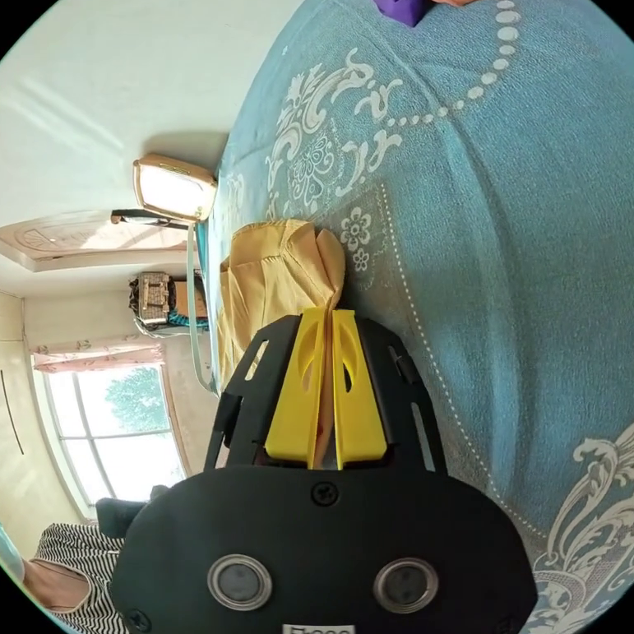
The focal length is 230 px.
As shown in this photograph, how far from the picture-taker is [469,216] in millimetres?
95

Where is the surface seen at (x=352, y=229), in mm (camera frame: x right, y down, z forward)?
(28, -70, 176)

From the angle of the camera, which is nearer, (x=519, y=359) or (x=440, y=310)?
(x=519, y=359)

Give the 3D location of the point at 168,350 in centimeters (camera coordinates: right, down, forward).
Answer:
(-189.8, 43.0, 258.9)

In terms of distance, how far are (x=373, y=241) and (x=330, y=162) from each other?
0.104 meters

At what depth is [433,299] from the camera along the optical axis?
119mm

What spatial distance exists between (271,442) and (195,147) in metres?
0.940

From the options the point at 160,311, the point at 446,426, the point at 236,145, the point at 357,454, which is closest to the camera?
the point at 357,454

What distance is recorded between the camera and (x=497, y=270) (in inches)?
3.39

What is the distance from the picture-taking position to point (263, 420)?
6.7 centimetres

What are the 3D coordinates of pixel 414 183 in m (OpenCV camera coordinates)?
(0.060, -0.082, 0.120)

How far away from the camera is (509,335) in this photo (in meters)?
0.083

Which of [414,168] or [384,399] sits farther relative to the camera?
[414,168]

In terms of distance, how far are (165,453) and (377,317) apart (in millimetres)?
3845

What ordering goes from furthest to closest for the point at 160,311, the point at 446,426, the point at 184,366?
the point at 184,366 → the point at 160,311 → the point at 446,426

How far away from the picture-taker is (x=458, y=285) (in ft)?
0.346

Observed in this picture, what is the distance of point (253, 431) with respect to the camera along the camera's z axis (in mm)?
64

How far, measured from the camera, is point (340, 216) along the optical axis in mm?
188

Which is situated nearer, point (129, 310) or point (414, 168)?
point (414, 168)

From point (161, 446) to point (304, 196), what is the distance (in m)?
3.777

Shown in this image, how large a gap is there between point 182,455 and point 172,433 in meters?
0.350

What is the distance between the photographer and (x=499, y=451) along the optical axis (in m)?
0.083
